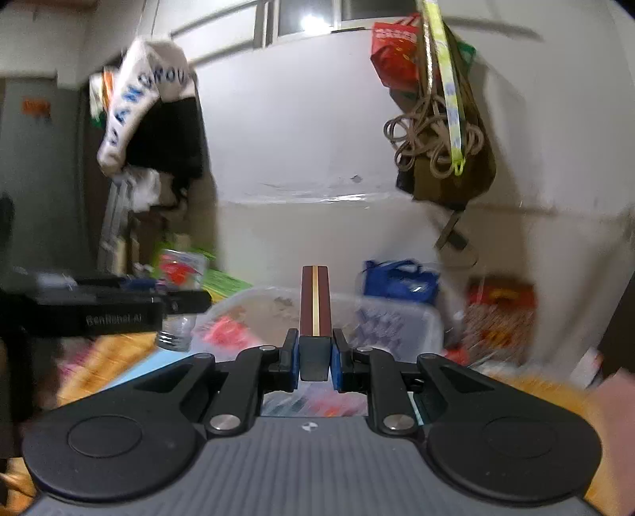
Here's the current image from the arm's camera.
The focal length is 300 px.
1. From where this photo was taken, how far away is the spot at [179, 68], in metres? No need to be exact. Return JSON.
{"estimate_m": 0.99}
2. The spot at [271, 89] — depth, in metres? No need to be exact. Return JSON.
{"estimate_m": 0.99}
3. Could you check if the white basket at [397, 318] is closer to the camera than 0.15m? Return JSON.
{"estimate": false}
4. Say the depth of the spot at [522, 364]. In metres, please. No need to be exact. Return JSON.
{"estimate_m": 0.86}
